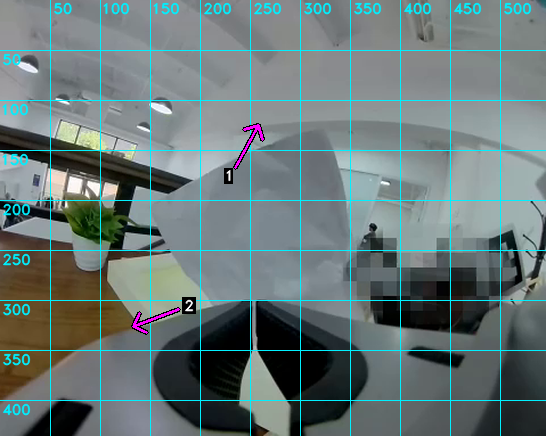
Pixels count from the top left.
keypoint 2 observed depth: 0.23 meters
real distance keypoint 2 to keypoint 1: 3.03 meters
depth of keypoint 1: 2.69 meters
